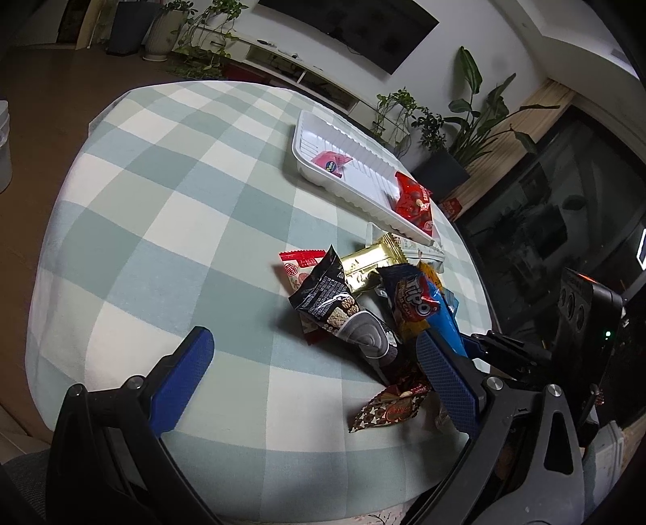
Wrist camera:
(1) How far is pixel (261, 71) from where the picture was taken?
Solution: Roughly 159.6 cm.
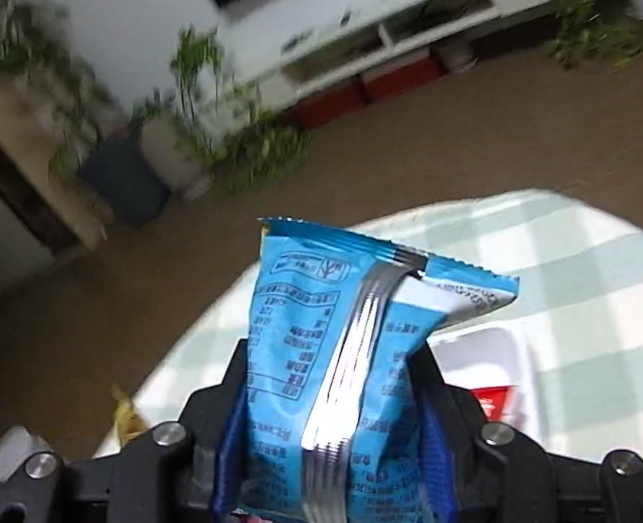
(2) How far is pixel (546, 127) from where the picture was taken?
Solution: Roughly 127.1 cm.
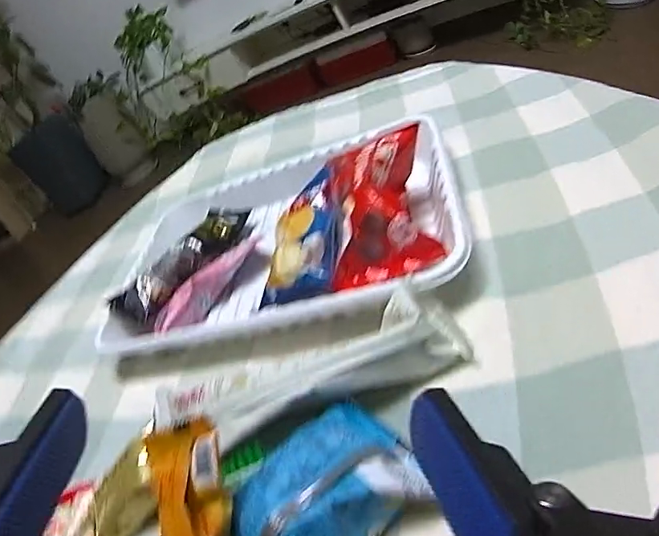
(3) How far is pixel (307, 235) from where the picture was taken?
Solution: Roughly 33.8 cm.
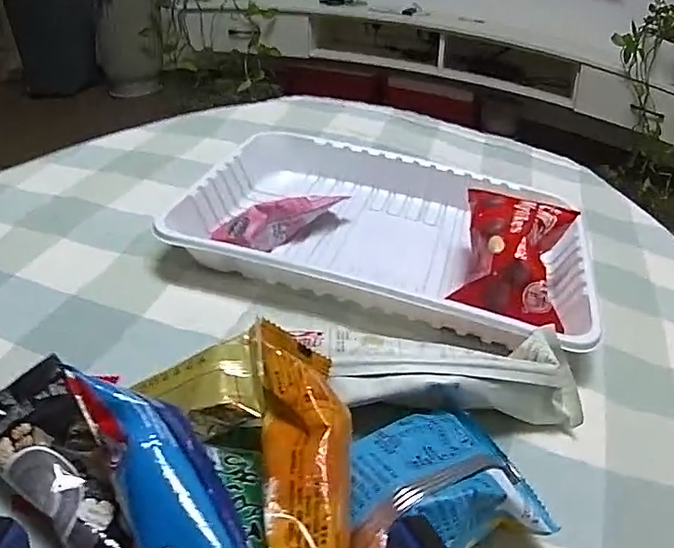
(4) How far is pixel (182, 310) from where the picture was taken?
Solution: Roughly 32.6 cm.
